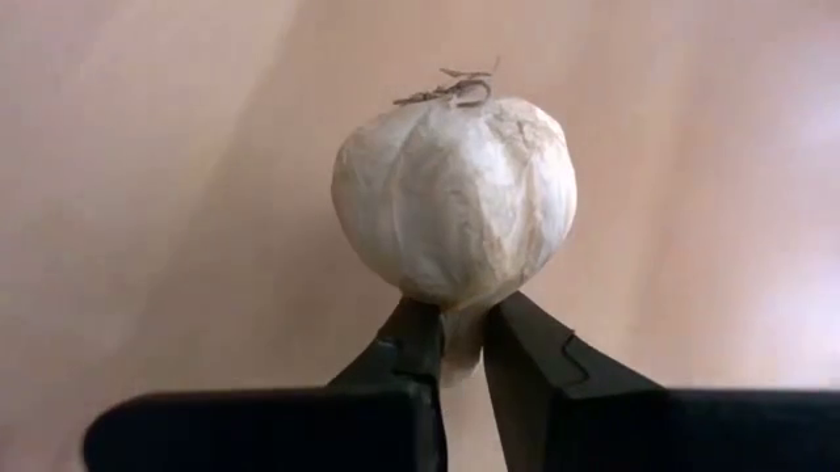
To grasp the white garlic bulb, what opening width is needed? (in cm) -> 4.1 centimeters
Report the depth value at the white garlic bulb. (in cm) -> 6.8 centimeters
